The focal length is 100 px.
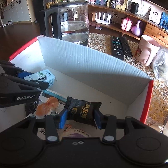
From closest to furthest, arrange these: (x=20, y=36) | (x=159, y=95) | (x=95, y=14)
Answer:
(x=159, y=95)
(x=95, y=14)
(x=20, y=36)

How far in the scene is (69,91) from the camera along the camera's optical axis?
0.24 m

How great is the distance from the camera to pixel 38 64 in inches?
10.29

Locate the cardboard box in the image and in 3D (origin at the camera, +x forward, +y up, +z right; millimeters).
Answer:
(96,67), at (189, 33, 24)

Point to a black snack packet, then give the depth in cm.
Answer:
(83, 111), 14.2 cm

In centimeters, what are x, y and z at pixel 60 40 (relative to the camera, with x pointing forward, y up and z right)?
(18.6, 9.2, -4.8)

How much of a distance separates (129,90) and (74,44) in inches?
5.56

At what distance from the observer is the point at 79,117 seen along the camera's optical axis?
14.0 cm

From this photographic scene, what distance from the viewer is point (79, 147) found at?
0.156ft

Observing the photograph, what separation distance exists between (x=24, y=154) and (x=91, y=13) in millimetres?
1730

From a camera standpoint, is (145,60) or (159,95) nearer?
(159,95)

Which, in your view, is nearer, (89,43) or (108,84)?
(108,84)

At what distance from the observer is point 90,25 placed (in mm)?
1482

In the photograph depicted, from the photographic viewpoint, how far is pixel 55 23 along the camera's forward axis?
24.0cm

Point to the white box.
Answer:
(42, 78)

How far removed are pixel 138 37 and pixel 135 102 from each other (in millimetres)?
1449

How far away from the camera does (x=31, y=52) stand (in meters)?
0.22

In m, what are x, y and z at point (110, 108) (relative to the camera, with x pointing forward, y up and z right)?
(0.213, -0.057, 0.061)

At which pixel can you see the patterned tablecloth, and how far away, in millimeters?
(163, 93), 243 millimeters

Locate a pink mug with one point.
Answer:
[148, 50]

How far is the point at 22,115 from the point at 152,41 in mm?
496

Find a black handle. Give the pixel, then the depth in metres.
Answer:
(56, 23), 0.243 metres

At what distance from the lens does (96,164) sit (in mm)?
35
